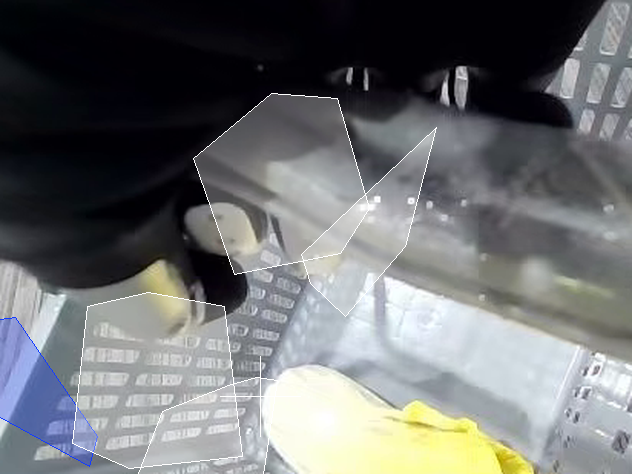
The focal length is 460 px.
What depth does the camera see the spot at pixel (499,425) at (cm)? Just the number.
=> 29.5
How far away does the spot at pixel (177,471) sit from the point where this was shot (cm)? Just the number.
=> 27.2
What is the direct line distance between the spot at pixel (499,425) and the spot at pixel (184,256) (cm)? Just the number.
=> 27.8
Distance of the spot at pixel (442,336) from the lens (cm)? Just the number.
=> 33.1
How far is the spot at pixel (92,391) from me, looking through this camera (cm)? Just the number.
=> 24.6
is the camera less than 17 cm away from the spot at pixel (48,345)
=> no
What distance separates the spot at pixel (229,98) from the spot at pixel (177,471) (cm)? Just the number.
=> 27.3
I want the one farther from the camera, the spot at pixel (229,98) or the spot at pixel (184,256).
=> spot at pixel (184,256)
